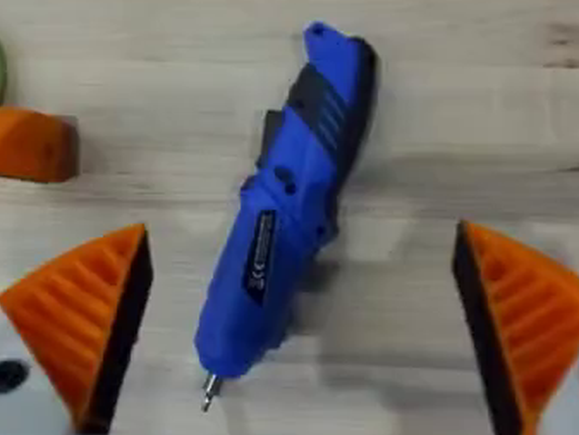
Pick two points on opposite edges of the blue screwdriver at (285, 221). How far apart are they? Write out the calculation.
Real span ≈ 19.5 cm
Opposite edges: (235, 376), (346, 37)
Span in pixels = √((346 - 235)² + (376 - 37)²) = 357 px
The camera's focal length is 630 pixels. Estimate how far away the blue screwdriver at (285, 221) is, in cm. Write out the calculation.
Distance = focal length · real span / span in pixels = 630 · 19.5 / 357 = 34.4 cm
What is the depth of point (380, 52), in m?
0.374
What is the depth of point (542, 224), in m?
0.366
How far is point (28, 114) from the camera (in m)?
0.337
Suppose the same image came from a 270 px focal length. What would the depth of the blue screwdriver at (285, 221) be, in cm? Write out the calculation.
Distance = focal length · real span / span in pixels = 270 · 19.5 / 357 = 14.7 cm
